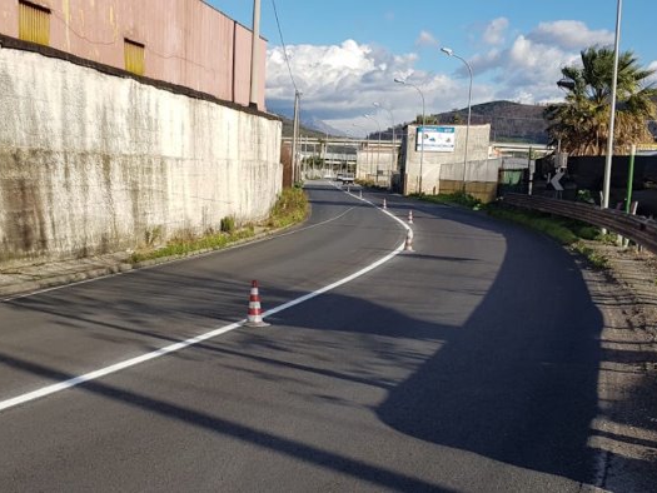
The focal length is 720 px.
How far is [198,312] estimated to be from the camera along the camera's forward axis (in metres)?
9.47

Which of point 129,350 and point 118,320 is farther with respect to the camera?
point 118,320

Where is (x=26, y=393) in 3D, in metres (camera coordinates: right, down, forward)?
(-2.43, 1.19, 5.74)

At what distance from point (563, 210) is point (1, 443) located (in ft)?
77.9

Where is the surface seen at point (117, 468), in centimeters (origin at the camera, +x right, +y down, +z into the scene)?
(-130, 136, 437)

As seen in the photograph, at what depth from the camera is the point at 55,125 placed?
13297mm

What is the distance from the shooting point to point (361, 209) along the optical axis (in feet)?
128

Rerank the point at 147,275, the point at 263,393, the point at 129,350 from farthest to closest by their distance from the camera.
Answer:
the point at 147,275, the point at 129,350, the point at 263,393

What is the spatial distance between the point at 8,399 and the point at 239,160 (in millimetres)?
17919

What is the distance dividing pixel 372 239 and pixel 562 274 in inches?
310

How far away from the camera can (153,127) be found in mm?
16814

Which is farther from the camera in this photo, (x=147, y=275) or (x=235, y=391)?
(x=147, y=275)

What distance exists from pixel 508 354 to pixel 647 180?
17.5 m

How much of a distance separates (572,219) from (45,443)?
76.8 ft

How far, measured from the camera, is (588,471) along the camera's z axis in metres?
4.59

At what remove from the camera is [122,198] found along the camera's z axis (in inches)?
615

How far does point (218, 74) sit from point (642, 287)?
1828 centimetres

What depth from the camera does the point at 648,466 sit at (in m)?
4.68

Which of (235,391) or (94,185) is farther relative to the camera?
(94,185)

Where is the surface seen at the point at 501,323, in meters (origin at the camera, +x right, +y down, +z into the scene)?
(2.19, 0.98, 9.16)

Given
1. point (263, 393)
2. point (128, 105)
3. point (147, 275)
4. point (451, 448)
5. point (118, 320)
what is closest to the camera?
point (451, 448)

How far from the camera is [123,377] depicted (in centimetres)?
629

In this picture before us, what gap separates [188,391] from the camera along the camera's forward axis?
5974 mm
